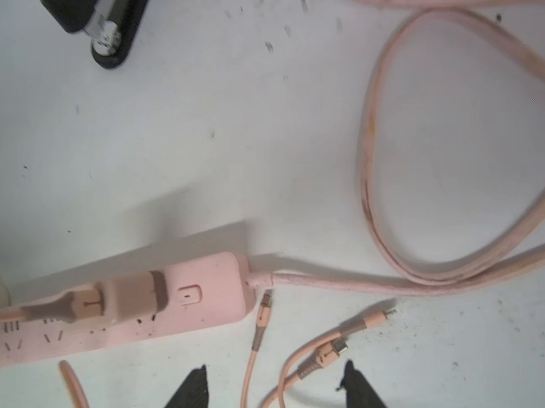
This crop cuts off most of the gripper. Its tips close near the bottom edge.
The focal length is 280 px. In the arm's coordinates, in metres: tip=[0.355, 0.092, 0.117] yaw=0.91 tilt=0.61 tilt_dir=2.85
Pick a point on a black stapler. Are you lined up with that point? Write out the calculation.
Black stapler: at (98, 5)
Where the gripper would land, going straight down: (310, 318)
Gap right in the image ≈ -0.161 m
Gap up in the image ≈ 0.223 m
Image right, in the arm's axes = (cos(yaw), sin(yaw)) = (cos(0.91), sin(0.91)) = (0.614, 0.790)
Image up, in the arm's axes = (-sin(yaw), cos(yaw)) = (-0.790, 0.614)
Move = gap right × image right + gap up × image up = -0.161 × (0.614, 0.790) + 0.223 × (-0.790, 0.614) = (-0.275, 0.010) m
New position = tip + move = (0.355, 0.092) + (-0.275, 0.010) = (0.080, 0.102) m
Length of the move = √((-0.275)² + 0.010²) = 0.275 m
Lined up (within 0.02 m)? 0.275 ≥ 0.02, so no
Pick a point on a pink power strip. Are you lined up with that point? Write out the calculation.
Pink power strip: at (212, 296)
Where the gripper would land, going straight down: (310, 318)
Gap right in the image ≈ -0.061 m
Gap up in the image ≈ 0.016 m
Image right, in the arm's axes = (cos(yaw), sin(yaw)) = (cos(0.91), sin(0.91)) = (0.614, 0.790)
Image up, in the arm's axes = (-sin(yaw), cos(yaw)) = (-0.790, 0.614)
Move = gap right × image right + gap up × image up = -0.061 × (0.614, 0.790) + 0.016 × (-0.790, 0.614) = (-0.050, -0.038) m
New position = tip + move = (0.355, 0.092) + (-0.050, -0.038) = (0.305, 0.054) m
Length of the move = √((-0.050)² + (-0.038)²) = 0.063 m
Lined up (within 0.02 m)? 0.063 ≥ 0.02, so no
